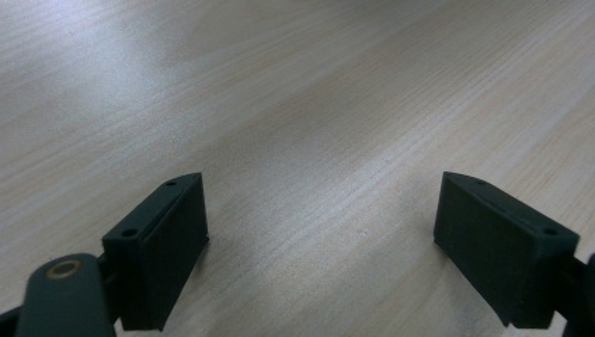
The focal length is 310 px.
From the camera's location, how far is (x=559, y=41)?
0.157 metres

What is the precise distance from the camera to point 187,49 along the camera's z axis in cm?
14.9

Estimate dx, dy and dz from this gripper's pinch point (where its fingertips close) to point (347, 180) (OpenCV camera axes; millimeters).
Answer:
(9, -3, 2)

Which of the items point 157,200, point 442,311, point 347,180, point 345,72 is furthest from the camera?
point 345,72

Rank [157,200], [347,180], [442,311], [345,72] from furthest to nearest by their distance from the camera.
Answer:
[345,72] > [347,180] > [442,311] > [157,200]

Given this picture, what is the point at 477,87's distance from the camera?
14.0 cm

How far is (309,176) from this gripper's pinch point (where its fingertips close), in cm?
0.7

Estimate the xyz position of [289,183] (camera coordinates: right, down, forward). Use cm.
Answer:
(-0.3, 0.5, 11.5)

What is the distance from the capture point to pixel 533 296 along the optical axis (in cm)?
6.2

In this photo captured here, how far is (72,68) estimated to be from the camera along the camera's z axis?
0.143 metres

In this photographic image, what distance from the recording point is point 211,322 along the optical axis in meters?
0.092

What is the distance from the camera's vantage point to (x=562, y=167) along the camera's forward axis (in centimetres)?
11.9

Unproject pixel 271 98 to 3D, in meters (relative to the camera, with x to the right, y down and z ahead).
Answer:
(-0.012, -0.031, 0.135)

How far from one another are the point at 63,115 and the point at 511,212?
163 mm

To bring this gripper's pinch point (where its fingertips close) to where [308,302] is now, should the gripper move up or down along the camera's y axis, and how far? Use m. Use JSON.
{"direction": "down", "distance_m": 0.034}

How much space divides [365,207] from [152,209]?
0.233ft

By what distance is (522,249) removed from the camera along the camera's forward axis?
0.062 meters

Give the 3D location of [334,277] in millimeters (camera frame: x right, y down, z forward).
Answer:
(12, 35, 98)

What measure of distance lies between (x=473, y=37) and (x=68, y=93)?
0.199 m

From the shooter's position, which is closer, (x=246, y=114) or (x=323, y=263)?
(x=323, y=263)

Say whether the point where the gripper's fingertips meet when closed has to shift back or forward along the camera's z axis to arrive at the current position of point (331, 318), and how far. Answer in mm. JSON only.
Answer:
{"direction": "back", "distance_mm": 21}

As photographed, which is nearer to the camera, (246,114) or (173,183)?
(173,183)

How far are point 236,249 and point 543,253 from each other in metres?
0.082

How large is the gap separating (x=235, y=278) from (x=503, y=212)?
7.7 cm

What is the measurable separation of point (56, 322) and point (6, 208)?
3.66 inches

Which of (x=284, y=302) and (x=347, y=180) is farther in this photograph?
(x=347, y=180)

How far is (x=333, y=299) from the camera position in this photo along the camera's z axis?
9.5 cm
